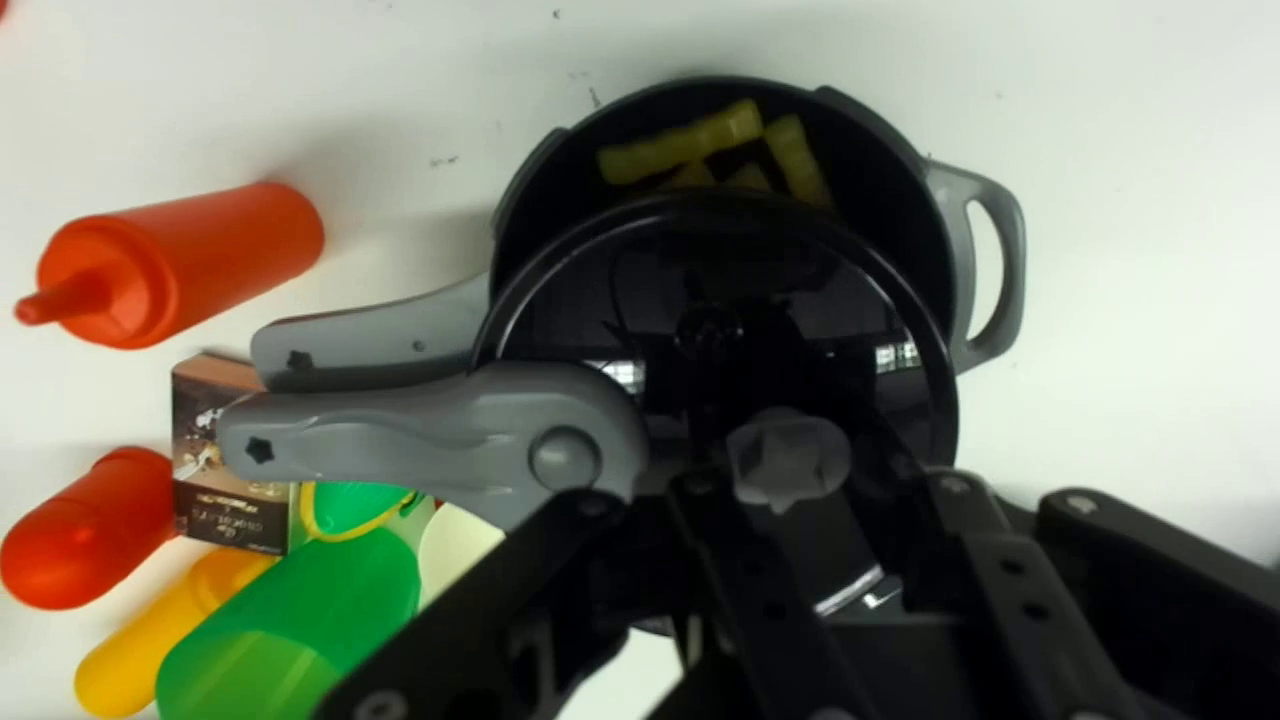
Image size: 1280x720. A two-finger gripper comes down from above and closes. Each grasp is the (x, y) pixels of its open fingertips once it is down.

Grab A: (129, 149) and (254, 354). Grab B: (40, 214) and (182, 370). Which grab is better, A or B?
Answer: B

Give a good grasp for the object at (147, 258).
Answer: [[78, 168], [196, 372]]

